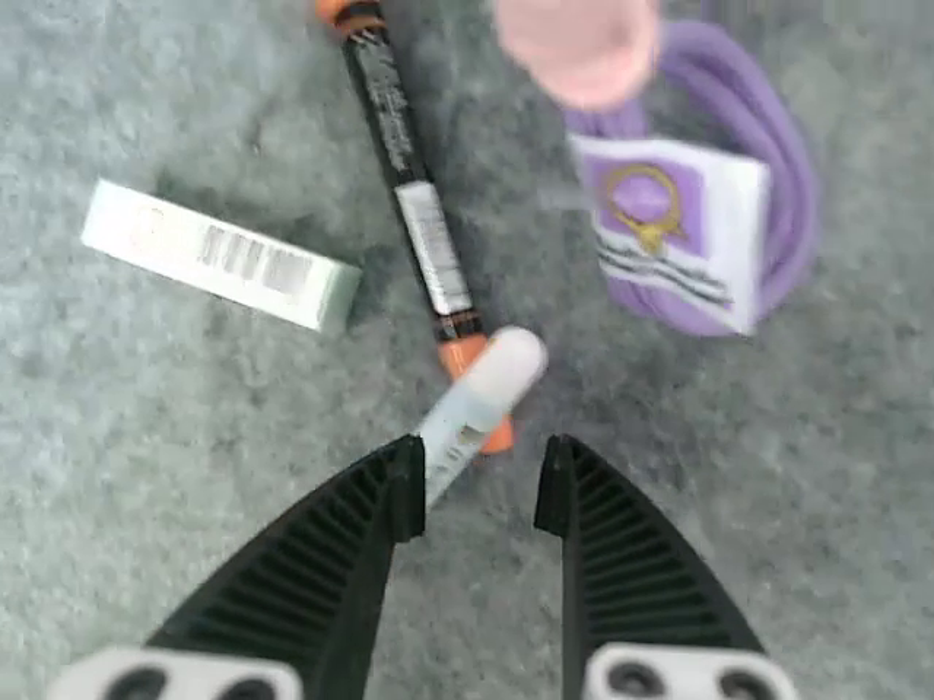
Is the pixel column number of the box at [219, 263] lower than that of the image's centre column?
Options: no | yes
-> yes
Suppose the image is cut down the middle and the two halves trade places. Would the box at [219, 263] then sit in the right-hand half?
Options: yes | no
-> yes
